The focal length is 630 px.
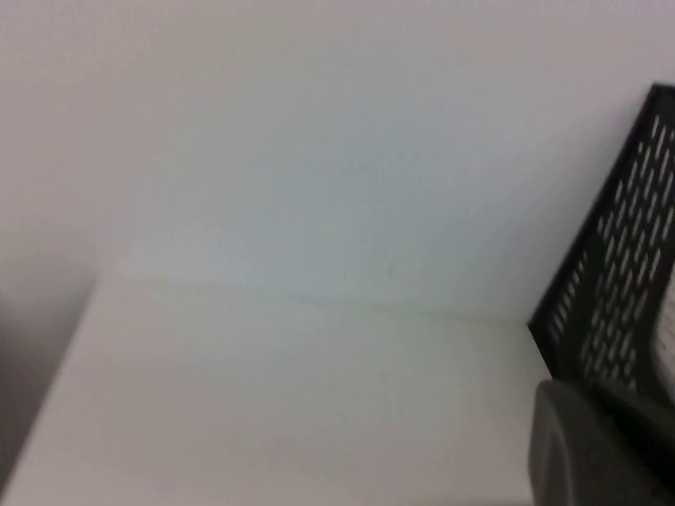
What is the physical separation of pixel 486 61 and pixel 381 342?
0.27m

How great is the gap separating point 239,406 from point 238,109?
0.24 meters

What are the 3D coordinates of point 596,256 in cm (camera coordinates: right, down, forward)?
(23.7, -0.4, 57.9)

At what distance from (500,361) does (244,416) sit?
255mm

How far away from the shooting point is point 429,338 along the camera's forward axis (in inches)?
24.64

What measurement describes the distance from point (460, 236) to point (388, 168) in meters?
0.10

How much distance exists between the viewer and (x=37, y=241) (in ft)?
1.89

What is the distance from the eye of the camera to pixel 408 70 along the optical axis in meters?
0.50

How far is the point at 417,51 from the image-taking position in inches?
19.28

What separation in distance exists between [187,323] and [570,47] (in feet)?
1.31

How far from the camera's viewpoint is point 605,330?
552 millimetres

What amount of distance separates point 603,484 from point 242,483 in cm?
42.2

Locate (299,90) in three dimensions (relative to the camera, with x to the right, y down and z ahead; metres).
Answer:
(-0.027, -0.136, 0.504)

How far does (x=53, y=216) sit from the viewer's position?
0.56m

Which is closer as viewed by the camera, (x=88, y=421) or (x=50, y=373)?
(x=88, y=421)

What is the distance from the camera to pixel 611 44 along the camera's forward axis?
0.49m

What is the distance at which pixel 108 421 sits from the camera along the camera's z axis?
0.49 meters

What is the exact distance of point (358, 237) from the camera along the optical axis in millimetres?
586

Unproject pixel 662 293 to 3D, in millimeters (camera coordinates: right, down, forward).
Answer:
(248, 24, 484)
